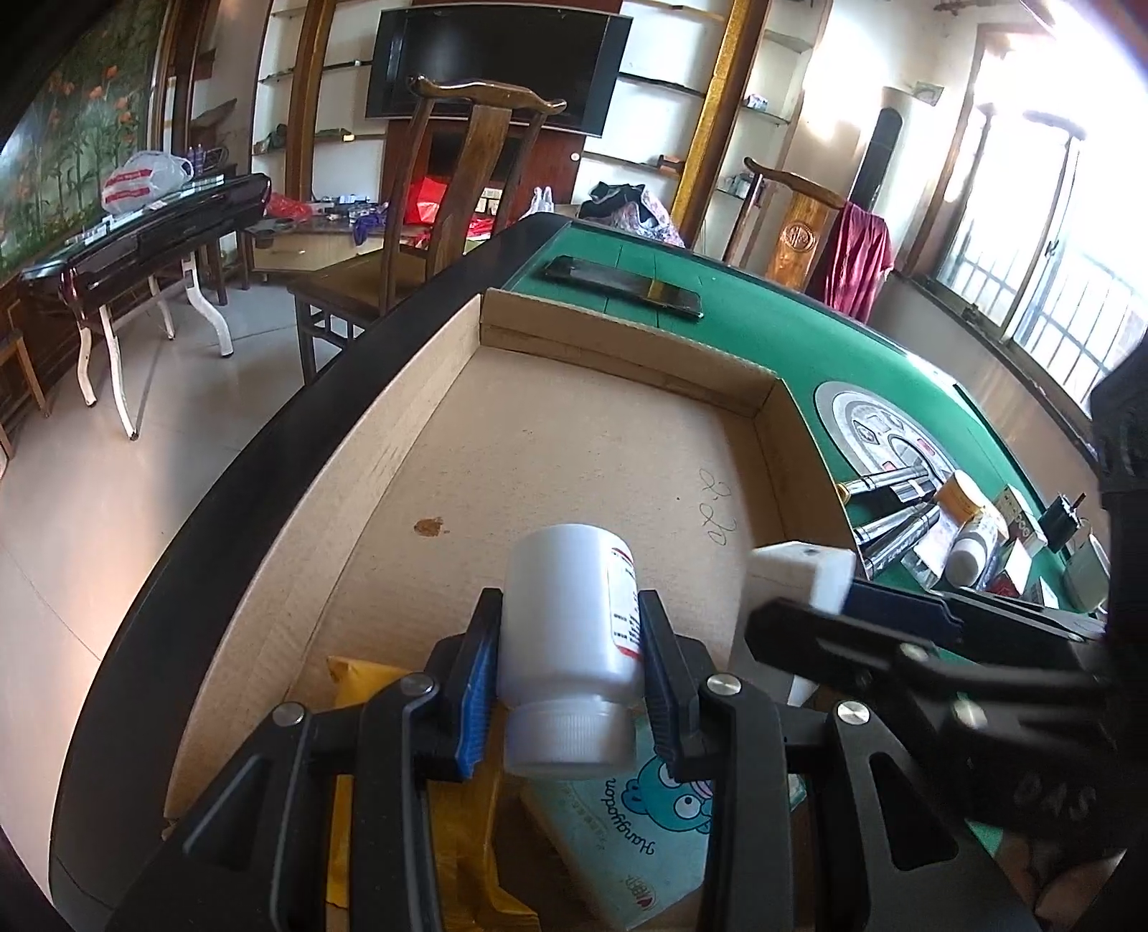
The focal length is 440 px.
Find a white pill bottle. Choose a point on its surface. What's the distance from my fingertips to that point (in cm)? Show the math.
Where the fingertips would meet: pixel (568, 601), depth ≈ 13.1 cm
White pill bottle: pixel (567, 617), depth ≈ 9.2 cm
Ahead = object depth − fingertip depth = 9.2 − 13.1 = -3.9 cm
Right of the fingertips ≈ 0.0 cm
Down from the fingertips ≈ -0.7 cm
Distance = √(ahead² + right² + down²) = √((-3.9)² + 0.0² + (-0.7)²) = 4.0 cm
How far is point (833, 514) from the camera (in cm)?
17.7
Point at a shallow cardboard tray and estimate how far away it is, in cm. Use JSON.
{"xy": [431, 402], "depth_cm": 20.8}
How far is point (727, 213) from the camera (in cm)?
174.7
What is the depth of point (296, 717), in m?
0.061
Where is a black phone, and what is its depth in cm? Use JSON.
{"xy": [623, 284], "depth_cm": 39.9}
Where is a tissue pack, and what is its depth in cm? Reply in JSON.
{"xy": [631, 825], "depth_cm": 8.7}
